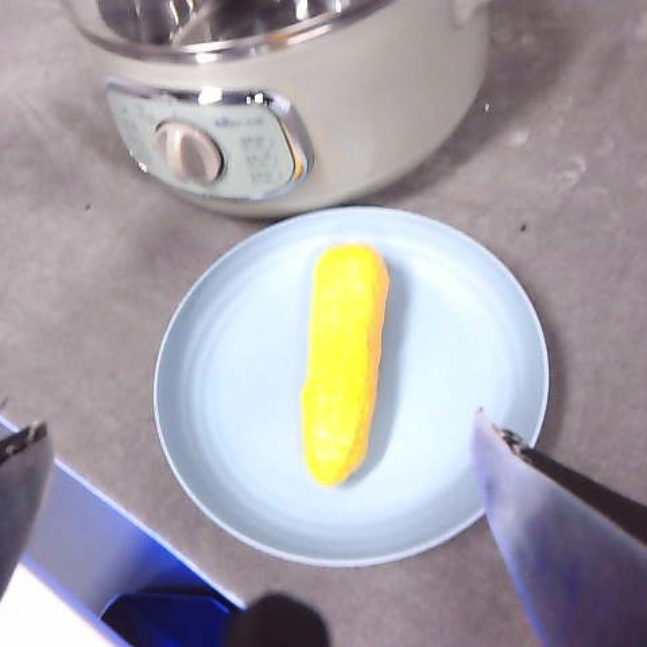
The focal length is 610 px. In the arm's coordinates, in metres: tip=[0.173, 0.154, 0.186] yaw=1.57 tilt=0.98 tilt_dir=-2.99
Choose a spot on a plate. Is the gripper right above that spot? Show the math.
Plate: at (458, 351)
Going straight down, the gripper lands at: (344, 590)
Error right in the picture ≈ 0.069 m
Error up in the picture ≈ 0.113 m
Picture right, in the arm's axes = (cos(yaw), sin(yaw)) = (cos(1.57), sin(1.57)) = (0.001, 1.000)
Picture up, in the arm's axes = (-sin(yaw), cos(yaw)) = (-1.000, 0.001)
Move = error right × picture right + error up × picture up = 0.069 × (0.001, 1.000) + 0.113 × (-1.000, 0.001) = (-0.113, 0.069) m
New position = tip + move = (0.173, 0.154) + (-0.113, 0.069) = (0.060, 0.223) m
Length of the move = √((-0.113)² + 0.069²) = 0.132 m
Lined up (within 0.02 m)? 0.132 ≥ 0.02, so no
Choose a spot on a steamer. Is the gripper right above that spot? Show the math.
Steamer: at (391, 95)
Going straight down, the gripper lands at: (344, 590)
Error right in the picture ≈ 0.047 m
Error up in the picture ≈ 0.219 m
Picture right, in the arm's axes = (cos(yaw), sin(yaw)) = (cos(1.57), sin(1.57)) = (0.001, 1.000)
Picture up, in the arm's axes = (-sin(yaw), cos(yaw)) = (-1.000, 0.001)
Move = error right × picture right + error up × picture up = 0.047 × (0.001, 1.000) + 0.219 × (-1.000, 0.001) = (-0.219, 0.047) m
New position = tip + move = (0.173, 0.154) + (-0.219, 0.047) = (-0.046, 0.201) m
Length of the move = √((-0.219)² + 0.047²) = 0.224 m
Lined up (within 0.02 m)? 0.224 ≥ 0.02, so no
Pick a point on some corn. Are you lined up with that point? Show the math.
Corn: at (349, 356)
Going straight down, the gripper lands at: (344, 590)
Error right in the picture ≈ 0.013 m
Error up in the picture ≈ 0.100 m
Picture right, in the arm's axes = (cos(yaw), sin(yaw)) = (cos(1.57), sin(1.57)) = (0.001, 1.000)
Picture up, in the arm's axes = (-sin(yaw), cos(yaw)) = (-1.000, 0.001)
Move = error right × picture right + error up × picture up = 0.013 × (0.001, 1.000) + 0.100 × (-1.000, 0.001) = (-0.100, 0.013) m
New position = tip + move = (0.173, 0.154) + (-0.100, 0.013) = (0.073, 0.167) m
Length of the move = √((-0.100)² + 0.013²) = 0.101 m
Lined up (within 0.02 m)? 0.101 ≥ 0.02, so no
